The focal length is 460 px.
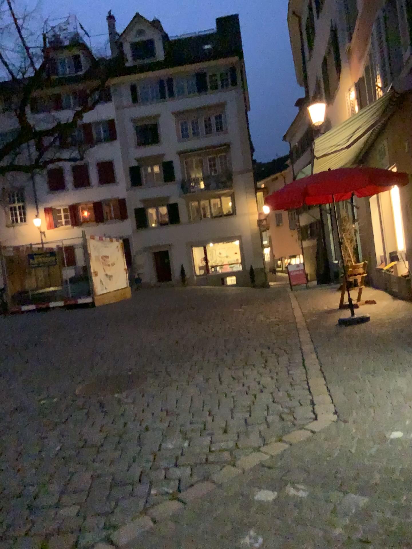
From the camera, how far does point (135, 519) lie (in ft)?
7.45

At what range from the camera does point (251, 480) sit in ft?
8.04

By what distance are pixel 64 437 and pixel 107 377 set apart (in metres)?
1.46

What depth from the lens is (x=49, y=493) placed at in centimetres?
264

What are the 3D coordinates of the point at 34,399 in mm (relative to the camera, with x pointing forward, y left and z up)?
(4395, 1645, -1257)

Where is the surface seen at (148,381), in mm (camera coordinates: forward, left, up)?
(4602, 575, -1143)

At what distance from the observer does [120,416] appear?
3.72 m

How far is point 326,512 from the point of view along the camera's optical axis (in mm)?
2057

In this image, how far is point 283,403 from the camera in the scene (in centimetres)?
354

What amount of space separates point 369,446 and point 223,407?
129cm

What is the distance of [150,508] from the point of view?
7.70 feet

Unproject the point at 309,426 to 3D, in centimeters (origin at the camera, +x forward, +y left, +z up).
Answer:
(302, -69, -105)

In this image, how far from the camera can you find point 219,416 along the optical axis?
11.3ft

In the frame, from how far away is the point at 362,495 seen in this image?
214cm

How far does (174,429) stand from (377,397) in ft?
4.94
